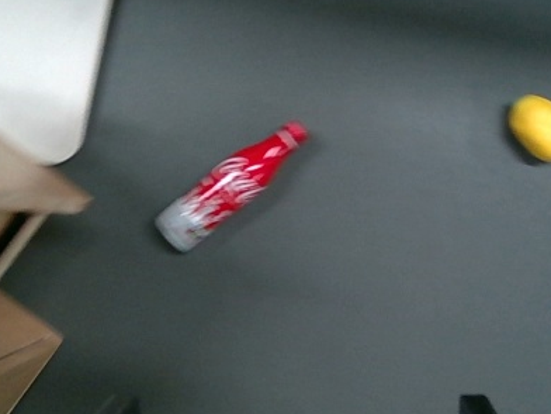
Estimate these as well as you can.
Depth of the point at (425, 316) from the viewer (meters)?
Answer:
~0.633 meters
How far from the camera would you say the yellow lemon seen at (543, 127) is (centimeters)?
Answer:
~58.4 centimeters
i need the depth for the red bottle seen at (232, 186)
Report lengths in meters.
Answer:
~0.592 meters
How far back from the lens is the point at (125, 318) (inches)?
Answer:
~25.8 inches
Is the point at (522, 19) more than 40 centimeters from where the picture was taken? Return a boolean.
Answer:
true
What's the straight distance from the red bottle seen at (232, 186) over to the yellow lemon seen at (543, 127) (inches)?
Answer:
~13.9 inches
